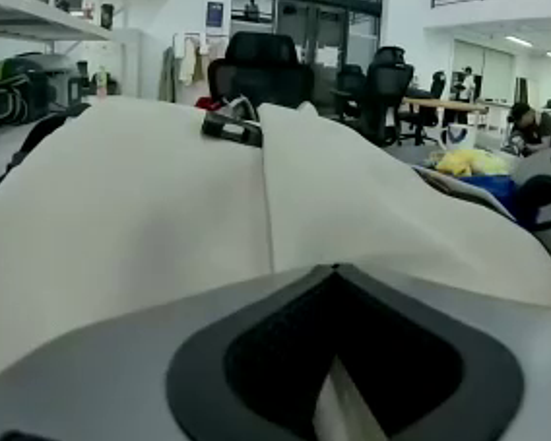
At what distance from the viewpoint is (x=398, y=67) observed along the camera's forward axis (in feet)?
6.218

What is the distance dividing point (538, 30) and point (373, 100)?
491.7cm

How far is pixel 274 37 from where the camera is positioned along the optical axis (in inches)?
47.86

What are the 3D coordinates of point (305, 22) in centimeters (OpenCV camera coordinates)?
(49.4, -390.8, 490.3)

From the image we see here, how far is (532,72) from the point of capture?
15.756 feet

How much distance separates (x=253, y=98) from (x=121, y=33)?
127.0 centimetres

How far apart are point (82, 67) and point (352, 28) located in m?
5.456

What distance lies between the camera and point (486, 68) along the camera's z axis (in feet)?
18.075

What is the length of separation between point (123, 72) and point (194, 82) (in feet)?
10.296

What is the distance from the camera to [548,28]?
303.7 centimetres

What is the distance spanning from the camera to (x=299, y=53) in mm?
5190

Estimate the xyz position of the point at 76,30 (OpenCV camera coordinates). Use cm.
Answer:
(-95.5, -77.1, 104.5)

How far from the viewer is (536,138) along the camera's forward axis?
6.776 ft

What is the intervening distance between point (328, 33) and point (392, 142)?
426.9 cm

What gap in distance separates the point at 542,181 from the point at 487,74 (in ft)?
27.202

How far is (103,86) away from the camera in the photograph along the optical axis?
1.714m

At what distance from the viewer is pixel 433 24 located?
4896mm

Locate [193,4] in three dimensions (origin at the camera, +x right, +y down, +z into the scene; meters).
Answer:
(-1.609, -3.576, 4.141)
